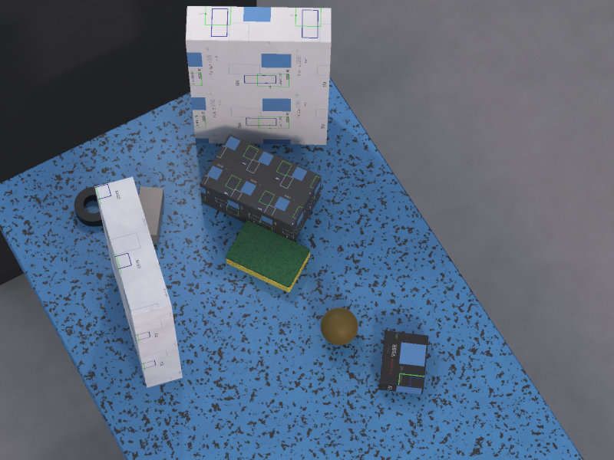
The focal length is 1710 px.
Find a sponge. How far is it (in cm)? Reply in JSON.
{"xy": [268, 256], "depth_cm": 261.6}
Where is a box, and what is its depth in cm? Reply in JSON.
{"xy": [140, 281], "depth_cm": 231.5}
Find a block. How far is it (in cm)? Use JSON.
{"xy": [153, 209], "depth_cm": 263.9}
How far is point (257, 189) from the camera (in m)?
2.614
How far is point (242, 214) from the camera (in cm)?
264.0
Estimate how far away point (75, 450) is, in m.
3.267
